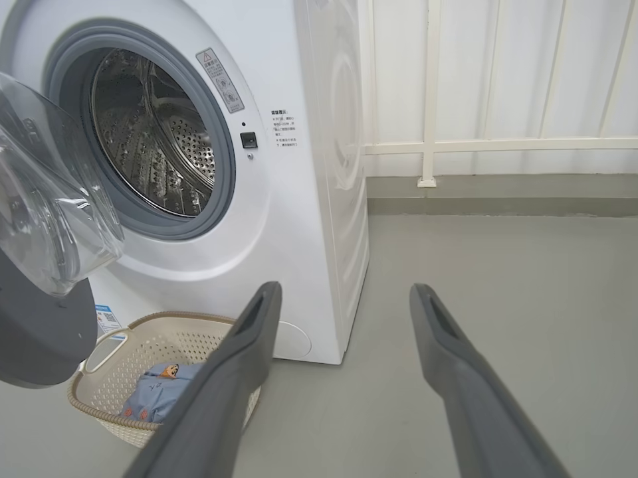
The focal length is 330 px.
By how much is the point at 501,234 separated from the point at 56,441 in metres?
1.18

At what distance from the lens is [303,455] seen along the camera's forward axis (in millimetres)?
520

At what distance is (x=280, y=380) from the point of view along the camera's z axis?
0.65 metres

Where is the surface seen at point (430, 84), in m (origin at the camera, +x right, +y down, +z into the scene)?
(0.365, -0.508, 1.067)

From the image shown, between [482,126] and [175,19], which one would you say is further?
[482,126]

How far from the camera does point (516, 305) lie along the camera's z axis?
0.73 m

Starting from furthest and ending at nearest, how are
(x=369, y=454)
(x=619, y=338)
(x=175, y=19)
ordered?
1. (x=619, y=338)
2. (x=369, y=454)
3. (x=175, y=19)

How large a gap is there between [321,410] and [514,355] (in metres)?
0.38

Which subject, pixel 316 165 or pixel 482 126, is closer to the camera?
pixel 316 165

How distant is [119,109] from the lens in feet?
1.80

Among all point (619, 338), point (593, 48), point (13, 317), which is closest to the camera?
point (13, 317)

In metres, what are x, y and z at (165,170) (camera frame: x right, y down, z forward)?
(-0.267, -0.119, 0.590)

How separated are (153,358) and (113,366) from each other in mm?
77

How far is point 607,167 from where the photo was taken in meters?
1.15

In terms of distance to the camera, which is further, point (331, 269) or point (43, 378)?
point (331, 269)

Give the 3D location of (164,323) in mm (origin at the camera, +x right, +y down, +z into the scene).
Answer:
(-309, 170, 678)

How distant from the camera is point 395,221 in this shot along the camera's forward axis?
1.19 metres

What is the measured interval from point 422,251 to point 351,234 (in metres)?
0.39

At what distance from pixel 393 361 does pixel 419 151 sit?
0.81 m

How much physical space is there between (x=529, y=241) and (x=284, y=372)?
0.79 meters

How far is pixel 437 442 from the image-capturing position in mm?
506

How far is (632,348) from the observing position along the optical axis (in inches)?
23.24

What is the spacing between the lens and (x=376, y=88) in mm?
1146
